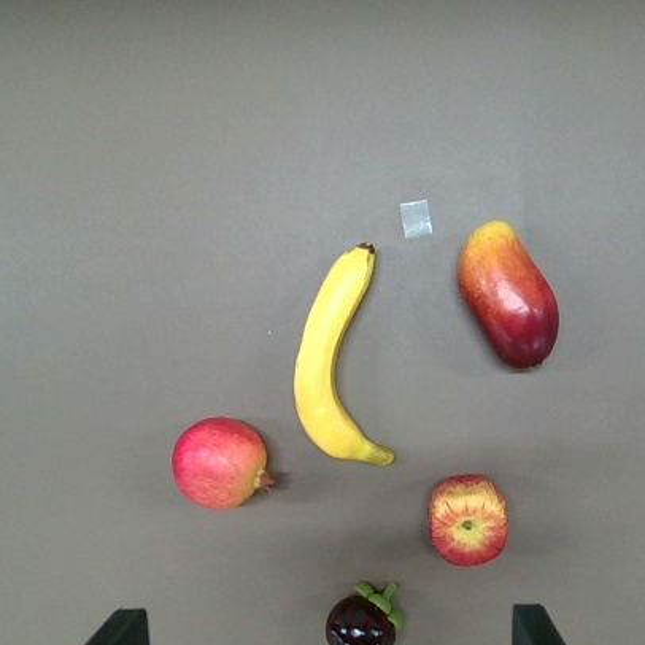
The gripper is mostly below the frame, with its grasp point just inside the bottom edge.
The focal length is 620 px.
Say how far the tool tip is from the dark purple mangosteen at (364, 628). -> Roughly 376 millimeters.
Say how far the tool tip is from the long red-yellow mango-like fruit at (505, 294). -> Roughly 359 millimeters.
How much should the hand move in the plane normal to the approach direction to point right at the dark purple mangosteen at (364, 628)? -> Right 2 millimeters, down 169 millimeters.
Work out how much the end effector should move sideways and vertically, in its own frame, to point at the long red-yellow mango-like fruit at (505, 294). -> Right 112 millimeters, up 107 millimeters.
